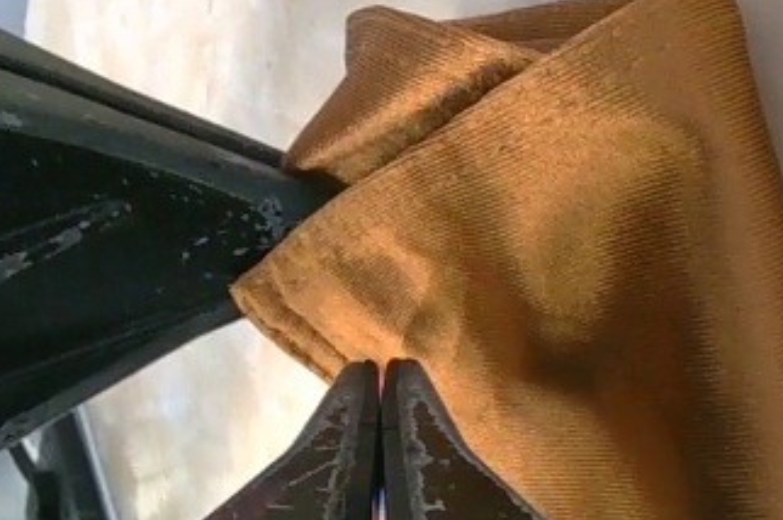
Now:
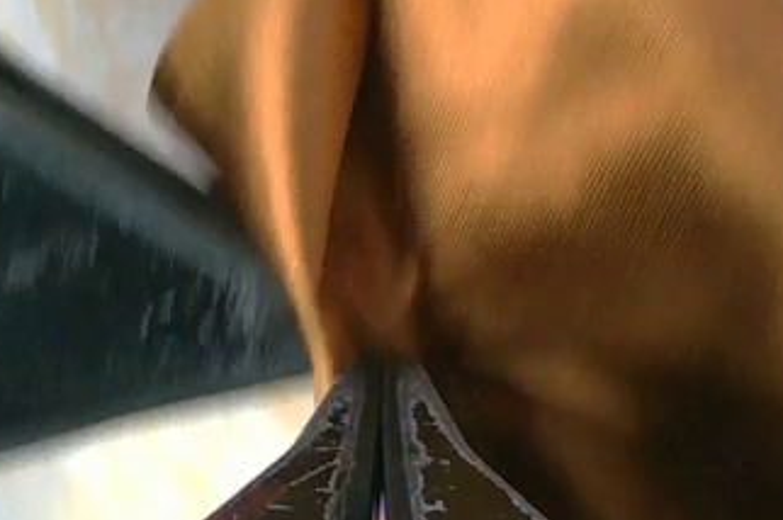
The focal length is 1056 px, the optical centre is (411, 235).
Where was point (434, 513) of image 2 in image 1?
on the gripper
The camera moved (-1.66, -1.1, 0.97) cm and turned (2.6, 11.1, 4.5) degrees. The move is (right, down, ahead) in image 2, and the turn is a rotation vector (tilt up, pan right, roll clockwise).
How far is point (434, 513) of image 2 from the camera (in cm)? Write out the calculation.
Match in image 1: it moves with the camera, so can't triangulate
Estimated depth ≈ 9.0 cm
